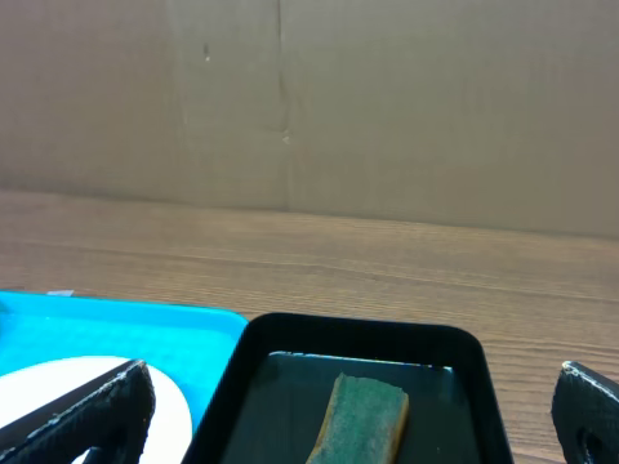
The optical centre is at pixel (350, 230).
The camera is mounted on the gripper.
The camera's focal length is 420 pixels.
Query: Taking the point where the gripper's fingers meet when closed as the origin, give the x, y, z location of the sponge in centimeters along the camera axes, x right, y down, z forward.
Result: (1.2, 8.6, 18.6)
